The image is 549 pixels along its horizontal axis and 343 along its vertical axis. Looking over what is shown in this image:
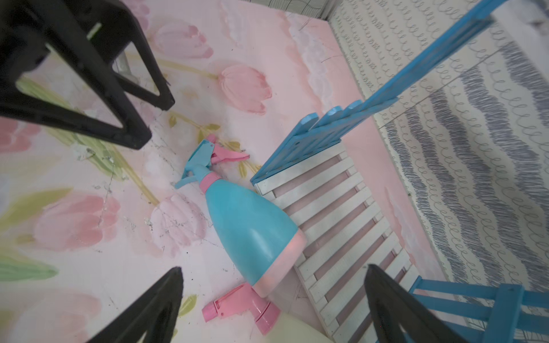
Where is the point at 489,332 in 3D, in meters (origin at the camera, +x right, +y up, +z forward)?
(0.250, -0.178, 0.221)

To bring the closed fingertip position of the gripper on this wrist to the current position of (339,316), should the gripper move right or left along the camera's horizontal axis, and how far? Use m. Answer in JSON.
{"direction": "right", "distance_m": 0.097}

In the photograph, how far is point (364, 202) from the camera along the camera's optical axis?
37.4 cm

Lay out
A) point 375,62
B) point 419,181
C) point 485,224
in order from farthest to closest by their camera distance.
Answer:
point 375,62
point 419,181
point 485,224

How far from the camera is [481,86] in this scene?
0.347 meters

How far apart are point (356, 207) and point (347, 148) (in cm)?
13.1

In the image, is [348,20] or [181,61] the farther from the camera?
[348,20]

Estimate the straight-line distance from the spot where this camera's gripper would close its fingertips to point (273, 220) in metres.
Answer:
0.124

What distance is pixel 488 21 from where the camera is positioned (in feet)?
0.464

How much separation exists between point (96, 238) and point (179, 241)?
0.285 ft

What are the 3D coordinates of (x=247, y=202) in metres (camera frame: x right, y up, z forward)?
(-0.029, -0.039, 0.228)

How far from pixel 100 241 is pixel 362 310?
0.362m

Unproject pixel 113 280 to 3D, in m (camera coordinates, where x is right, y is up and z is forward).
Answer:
(-0.175, -0.116, 0.212)

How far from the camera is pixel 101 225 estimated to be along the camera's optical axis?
22.4cm

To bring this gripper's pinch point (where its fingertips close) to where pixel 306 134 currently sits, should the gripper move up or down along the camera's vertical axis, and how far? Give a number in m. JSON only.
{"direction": "up", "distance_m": 0.082}

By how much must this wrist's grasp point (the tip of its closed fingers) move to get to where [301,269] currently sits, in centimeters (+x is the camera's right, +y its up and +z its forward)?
(4.2, -8.7, 18.2)

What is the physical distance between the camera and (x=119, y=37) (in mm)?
173

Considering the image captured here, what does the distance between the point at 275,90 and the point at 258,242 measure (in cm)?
30.4

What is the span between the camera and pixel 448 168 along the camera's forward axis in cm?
40.5

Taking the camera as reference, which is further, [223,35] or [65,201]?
[223,35]

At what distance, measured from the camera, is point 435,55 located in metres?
0.178

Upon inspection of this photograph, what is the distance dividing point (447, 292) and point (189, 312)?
388 mm

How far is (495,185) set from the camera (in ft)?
1.143

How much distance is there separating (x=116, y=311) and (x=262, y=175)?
22.3 cm

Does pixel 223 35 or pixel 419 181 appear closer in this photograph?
pixel 223 35

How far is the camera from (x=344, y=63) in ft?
1.785

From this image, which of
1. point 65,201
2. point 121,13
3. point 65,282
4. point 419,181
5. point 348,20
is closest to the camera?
point 121,13
